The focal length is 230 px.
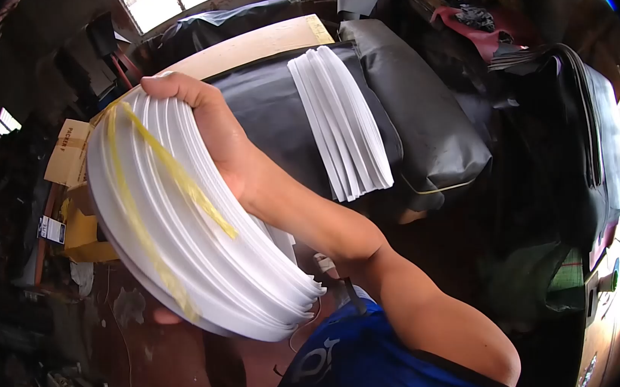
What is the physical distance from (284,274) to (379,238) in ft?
0.492

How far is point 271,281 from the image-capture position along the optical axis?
8.08 inches

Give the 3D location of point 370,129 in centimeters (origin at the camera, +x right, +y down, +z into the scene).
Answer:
(18.4, -19.1, 66.8)

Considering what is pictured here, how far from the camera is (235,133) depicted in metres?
0.169

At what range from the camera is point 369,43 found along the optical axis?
91.6 cm

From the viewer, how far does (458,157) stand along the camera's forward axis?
0.658m

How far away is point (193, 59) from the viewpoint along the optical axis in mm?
1189

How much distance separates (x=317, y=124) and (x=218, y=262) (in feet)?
2.046

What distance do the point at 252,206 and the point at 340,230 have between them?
4.52 inches

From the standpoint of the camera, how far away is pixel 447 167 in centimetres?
65.2

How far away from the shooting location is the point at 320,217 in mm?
252

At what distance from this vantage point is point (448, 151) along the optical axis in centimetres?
65.4

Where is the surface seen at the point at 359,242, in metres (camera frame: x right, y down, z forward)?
(0.063, 0.062, 0.287)

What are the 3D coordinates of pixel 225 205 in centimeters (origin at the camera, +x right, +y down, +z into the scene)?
(-6.0, 0.9, 15.8)

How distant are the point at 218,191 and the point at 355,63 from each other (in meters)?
0.963

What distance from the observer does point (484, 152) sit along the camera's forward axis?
661 mm
